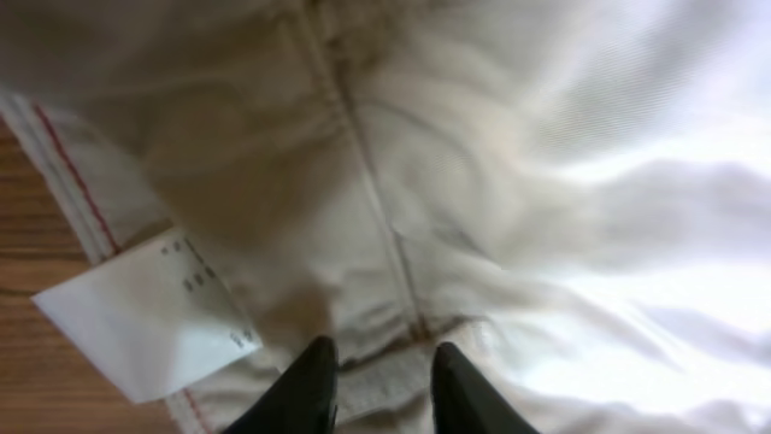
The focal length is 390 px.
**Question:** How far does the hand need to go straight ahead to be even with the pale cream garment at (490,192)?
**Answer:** 18 mm

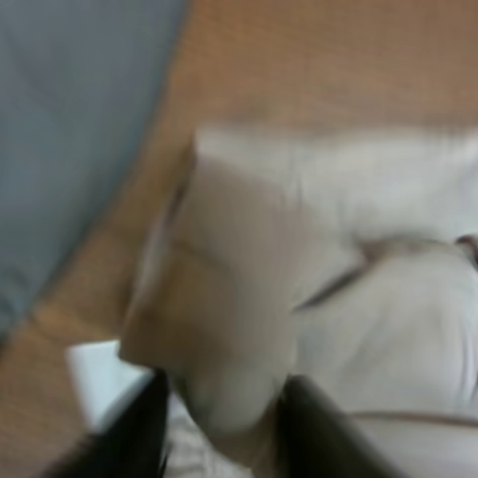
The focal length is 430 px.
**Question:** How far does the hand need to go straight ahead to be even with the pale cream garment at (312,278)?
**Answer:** 90 mm

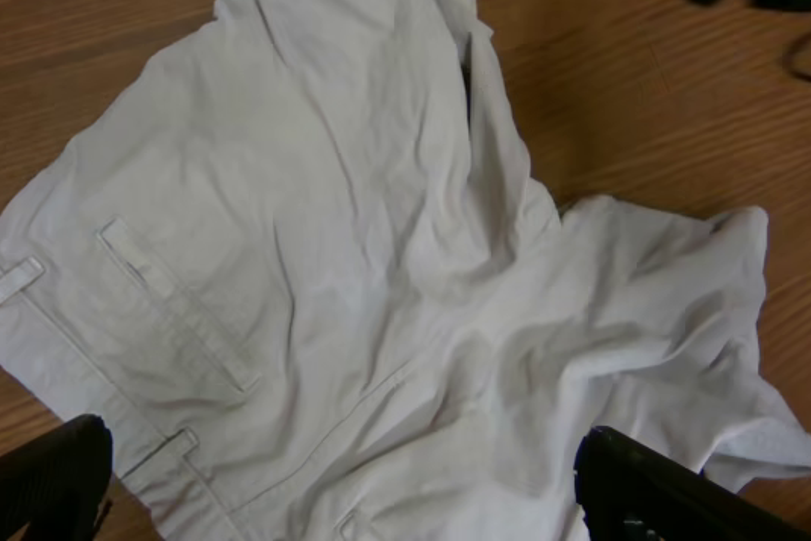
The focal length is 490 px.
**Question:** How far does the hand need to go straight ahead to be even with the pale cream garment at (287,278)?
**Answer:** 242 mm

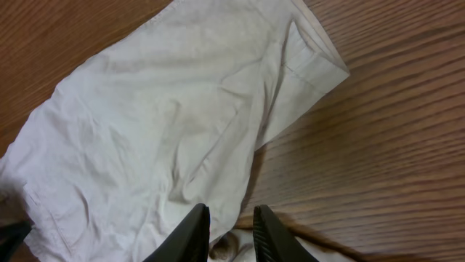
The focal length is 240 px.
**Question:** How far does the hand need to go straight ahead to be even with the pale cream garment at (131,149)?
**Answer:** 193 mm

